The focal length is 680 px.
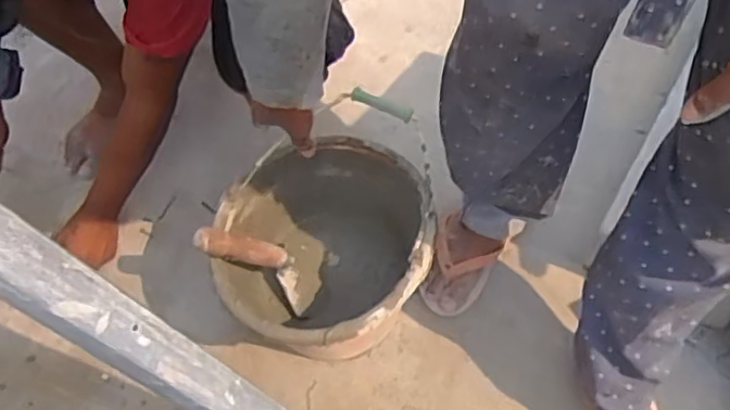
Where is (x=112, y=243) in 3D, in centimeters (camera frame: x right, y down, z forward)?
(-38.8, 5.9, 103.9)

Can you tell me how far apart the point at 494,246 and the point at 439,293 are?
106 millimetres

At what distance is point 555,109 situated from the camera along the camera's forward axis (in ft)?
2.254

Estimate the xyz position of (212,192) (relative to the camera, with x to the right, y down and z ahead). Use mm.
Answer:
(-255, -21, 1130)

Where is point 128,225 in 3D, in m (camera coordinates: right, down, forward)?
(-0.373, 0.032, 1.069)

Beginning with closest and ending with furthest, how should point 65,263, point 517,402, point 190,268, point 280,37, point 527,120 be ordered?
point 65,263 → point 280,37 → point 527,120 → point 517,402 → point 190,268

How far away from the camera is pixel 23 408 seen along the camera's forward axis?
3.019 ft

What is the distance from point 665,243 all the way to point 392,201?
0.389 m

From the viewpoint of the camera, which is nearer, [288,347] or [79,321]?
[79,321]

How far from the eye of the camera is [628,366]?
2.557 ft

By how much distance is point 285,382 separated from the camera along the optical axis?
3.038 ft

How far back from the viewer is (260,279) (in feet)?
3.069

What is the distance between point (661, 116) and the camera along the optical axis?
41.83 inches

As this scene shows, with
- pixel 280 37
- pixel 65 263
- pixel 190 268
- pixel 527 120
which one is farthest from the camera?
pixel 190 268

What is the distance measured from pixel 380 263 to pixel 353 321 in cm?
18.7

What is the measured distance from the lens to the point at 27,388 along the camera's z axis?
935 millimetres

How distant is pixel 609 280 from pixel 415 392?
32.2 centimetres

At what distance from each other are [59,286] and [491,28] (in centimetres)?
39.5

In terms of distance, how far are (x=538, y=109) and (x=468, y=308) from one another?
14.76 inches

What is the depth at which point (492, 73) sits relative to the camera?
0.615 meters

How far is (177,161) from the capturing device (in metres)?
1.138

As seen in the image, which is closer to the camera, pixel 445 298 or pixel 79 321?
pixel 79 321
